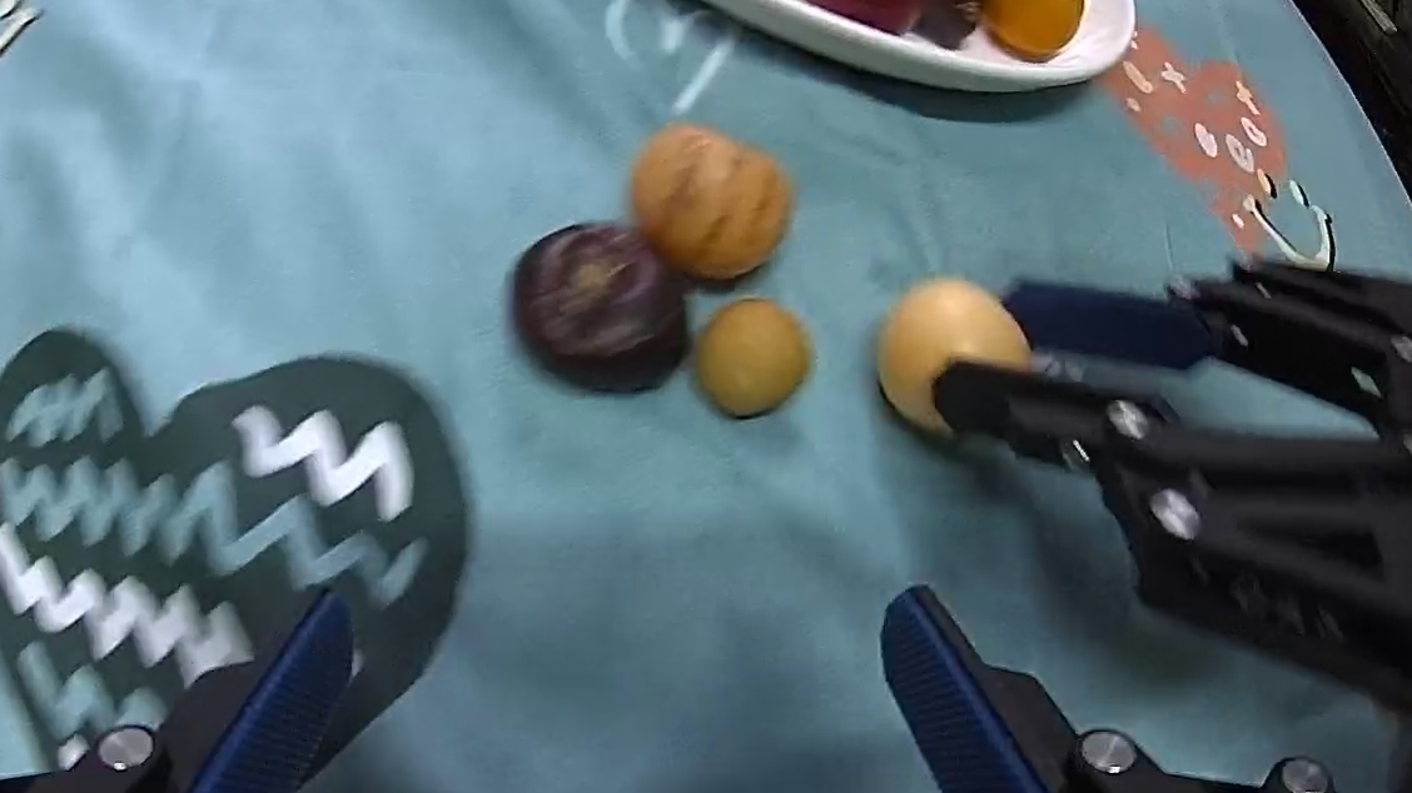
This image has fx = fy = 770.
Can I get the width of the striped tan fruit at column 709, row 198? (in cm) about 3.9cm
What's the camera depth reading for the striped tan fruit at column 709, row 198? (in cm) about 17.2cm
